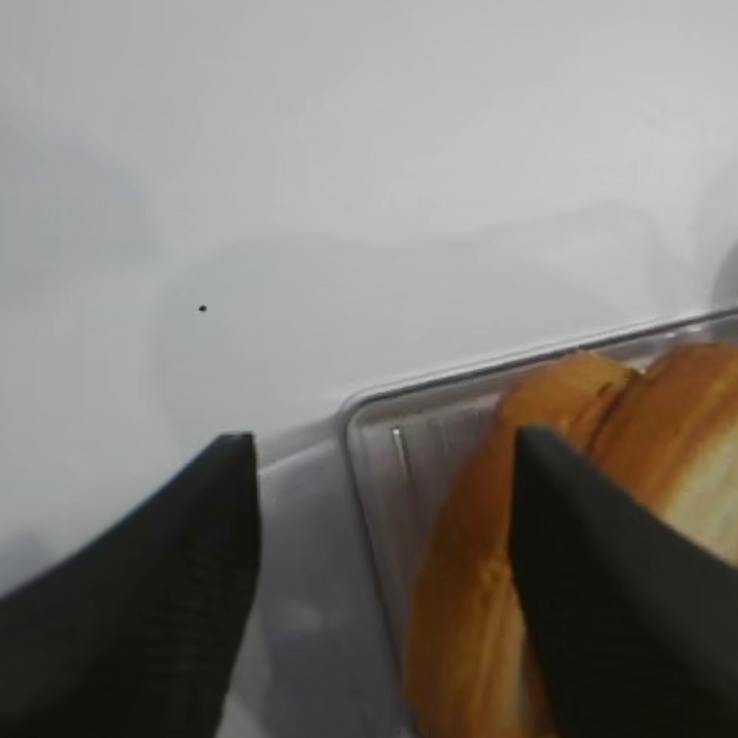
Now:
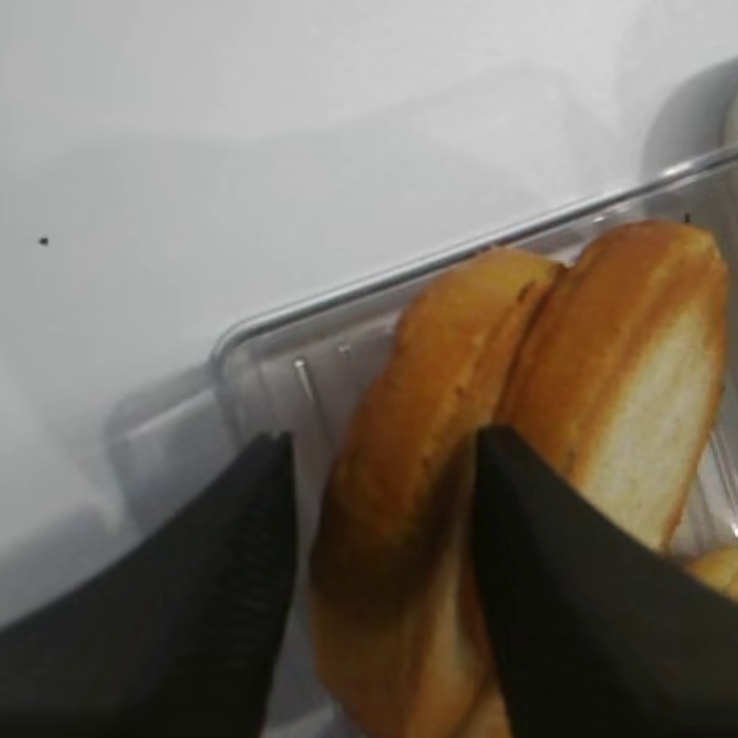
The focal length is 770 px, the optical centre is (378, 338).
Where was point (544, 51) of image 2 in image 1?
[634, 194]
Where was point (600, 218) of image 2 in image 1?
[672, 335]
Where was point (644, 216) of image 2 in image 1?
[710, 339]
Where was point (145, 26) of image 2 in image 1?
[314, 148]
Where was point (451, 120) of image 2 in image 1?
[551, 242]
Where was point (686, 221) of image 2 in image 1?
out of view
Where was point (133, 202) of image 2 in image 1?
[284, 284]
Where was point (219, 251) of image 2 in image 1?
[348, 330]
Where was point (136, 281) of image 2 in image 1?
[278, 347]
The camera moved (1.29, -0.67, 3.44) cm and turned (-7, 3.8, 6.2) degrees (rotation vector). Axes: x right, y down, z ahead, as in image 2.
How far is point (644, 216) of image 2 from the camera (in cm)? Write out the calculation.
Same point in image 1: (710, 339)
Lens distortion: small
Without the rotation = (710, 339) rotated by (7, -3.8, -6.2) degrees = (647, 213)
Shift in x = 647 - 644 = 3 px, too small to triangulate
Depth ~ 19.7 cm
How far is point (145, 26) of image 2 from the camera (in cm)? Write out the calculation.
Same point in image 1: (314, 148)
Lens distortion: small
Without the rotation = (314, 148) rotated by (7, -3.8, -6.2) degrees = (232, 54)
Shift in x = 232 - 145 = 87 px
Pixels from centre = 232 - 378 = -146 px
Depth = (focal length * move right - pixels from centre * move ahead) / shift = (770 * 1.29 - (-146) * 3.44) / 87 = (993.3 - (-502.24)) / 87 = 1495.54 / 87 = 17.2 cm
